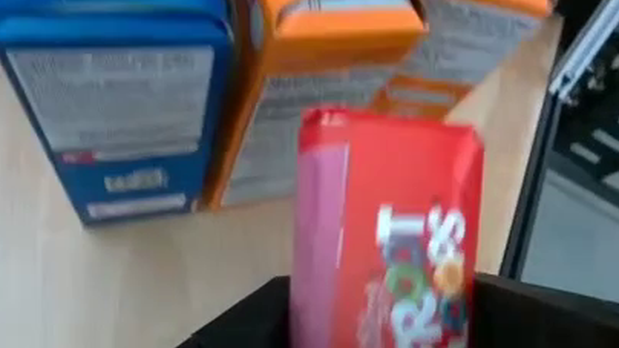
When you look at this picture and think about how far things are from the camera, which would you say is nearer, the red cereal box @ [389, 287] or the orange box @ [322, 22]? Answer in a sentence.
The red cereal box is closer to the camera.
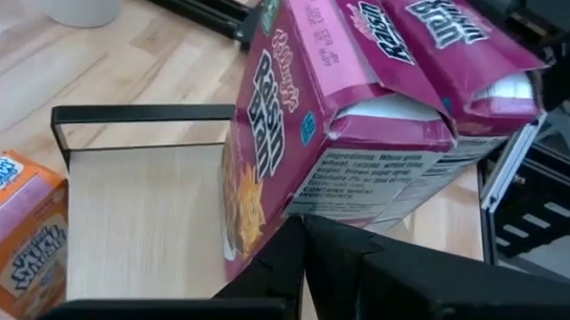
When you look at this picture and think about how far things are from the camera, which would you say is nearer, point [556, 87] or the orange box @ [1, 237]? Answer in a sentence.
The orange box @ [1, 237] is closer to the camera.
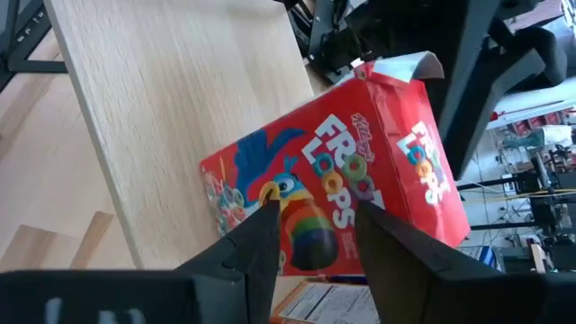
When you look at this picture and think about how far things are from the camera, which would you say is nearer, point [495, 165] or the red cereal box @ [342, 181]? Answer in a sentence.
The red cereal box @ [342, 181] is closer to the camera.
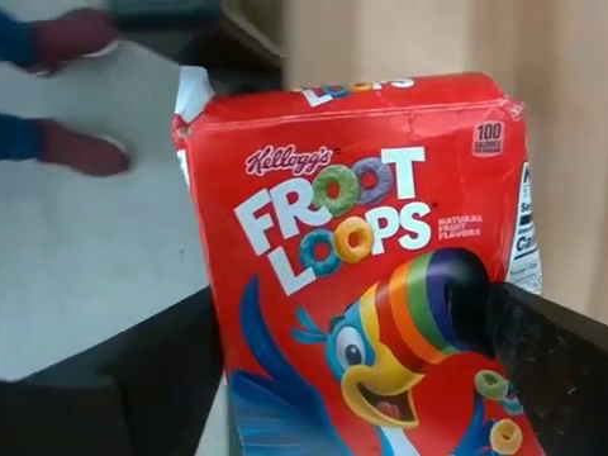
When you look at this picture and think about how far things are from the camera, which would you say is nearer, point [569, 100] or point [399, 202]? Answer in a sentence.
Point [399, 202] is closer to the camera.
